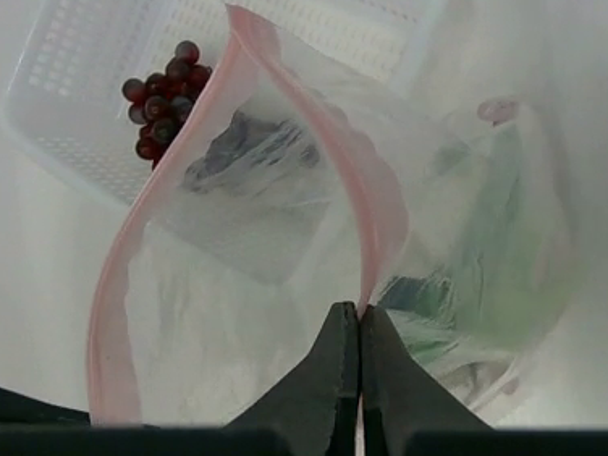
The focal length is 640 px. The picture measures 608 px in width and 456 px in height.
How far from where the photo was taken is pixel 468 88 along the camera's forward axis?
480 millimetres

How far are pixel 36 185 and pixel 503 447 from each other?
0.723m

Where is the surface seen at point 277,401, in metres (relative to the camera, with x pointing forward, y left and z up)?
(0.090, 0.004, -0.025)

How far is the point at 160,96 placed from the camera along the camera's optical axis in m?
0.544

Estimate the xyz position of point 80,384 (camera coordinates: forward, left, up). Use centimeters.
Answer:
(64.0, 21.8, -15.3)

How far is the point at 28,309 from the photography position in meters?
0.682

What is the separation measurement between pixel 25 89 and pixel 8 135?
0.045 meters

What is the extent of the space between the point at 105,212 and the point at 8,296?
156mm

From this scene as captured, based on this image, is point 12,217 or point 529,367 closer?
point 529,367

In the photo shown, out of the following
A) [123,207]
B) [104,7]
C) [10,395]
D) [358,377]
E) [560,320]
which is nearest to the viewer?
[358,377]

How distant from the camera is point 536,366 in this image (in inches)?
17.30

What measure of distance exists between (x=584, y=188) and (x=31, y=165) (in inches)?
21.81

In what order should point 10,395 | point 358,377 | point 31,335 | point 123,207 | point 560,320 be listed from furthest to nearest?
point 31,335 → point 123,207 → point 560,320 → point 10,395 → point 358,377

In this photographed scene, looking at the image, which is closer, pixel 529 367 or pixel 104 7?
pixel 529 367

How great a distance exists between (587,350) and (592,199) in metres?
0.106

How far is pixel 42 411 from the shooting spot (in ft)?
0.712

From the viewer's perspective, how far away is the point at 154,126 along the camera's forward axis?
520 mm

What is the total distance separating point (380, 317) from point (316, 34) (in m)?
0.446

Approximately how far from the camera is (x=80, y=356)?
643 mm

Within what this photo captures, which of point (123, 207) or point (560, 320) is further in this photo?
point (123, 207)

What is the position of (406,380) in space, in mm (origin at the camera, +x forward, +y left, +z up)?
(96, -16, -24)

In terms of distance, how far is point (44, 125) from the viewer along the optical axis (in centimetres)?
57.6

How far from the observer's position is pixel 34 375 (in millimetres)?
670
